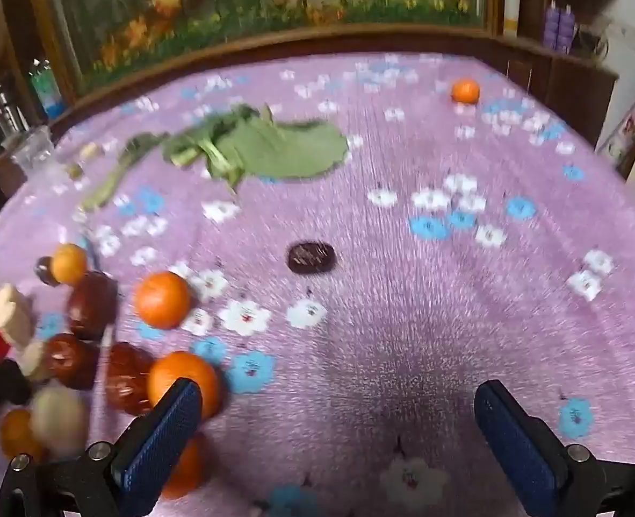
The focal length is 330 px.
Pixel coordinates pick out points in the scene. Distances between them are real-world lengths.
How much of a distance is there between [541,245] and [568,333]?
67mm

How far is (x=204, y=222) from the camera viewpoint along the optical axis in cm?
23.1

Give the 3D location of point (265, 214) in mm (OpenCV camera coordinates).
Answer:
(-37, -32, 233)

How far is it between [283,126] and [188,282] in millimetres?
207

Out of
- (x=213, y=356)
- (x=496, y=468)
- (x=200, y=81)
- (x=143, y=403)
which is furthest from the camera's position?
(x=200, y=81)

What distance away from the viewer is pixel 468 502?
0.317 ft

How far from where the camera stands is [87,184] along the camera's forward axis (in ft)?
1.11

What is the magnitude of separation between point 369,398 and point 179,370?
8.6 cm

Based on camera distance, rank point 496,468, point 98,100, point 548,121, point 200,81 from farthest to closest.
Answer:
point 98,100
point 200,81
point 548,121
point 496,468

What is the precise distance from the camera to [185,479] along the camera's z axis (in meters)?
0.11

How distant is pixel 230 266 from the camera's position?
202 mm

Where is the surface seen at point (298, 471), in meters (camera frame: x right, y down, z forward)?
(-0.009, 0.089, 0.118)

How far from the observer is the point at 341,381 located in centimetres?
14.5

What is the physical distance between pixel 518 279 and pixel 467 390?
0.08 metres

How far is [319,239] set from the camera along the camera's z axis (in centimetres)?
21.0

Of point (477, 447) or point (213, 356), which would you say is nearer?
point (477, 447)

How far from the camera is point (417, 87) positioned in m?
0.40

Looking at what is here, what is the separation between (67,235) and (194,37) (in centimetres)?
115.9

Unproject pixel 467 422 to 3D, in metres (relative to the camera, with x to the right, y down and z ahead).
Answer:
(0.066, 0.071, 0.121)

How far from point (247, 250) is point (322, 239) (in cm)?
4.9

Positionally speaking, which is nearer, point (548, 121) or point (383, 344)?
point (383, 344)

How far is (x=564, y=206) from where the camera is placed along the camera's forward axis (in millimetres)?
205

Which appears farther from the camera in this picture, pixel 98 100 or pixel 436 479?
pixel 98 100
